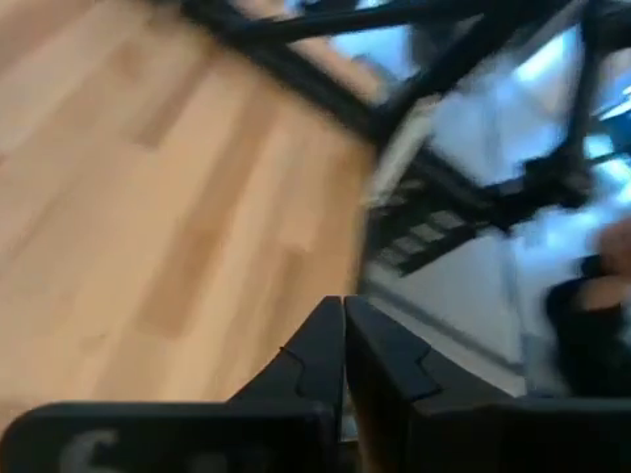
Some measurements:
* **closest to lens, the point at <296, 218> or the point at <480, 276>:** point at <296, 218>
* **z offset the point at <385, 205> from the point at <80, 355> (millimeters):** 401
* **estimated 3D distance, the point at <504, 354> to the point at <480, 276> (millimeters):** 399
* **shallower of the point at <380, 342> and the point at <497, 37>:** point at <380, 342>
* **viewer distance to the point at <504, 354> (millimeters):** 1972
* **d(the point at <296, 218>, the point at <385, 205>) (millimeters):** 264
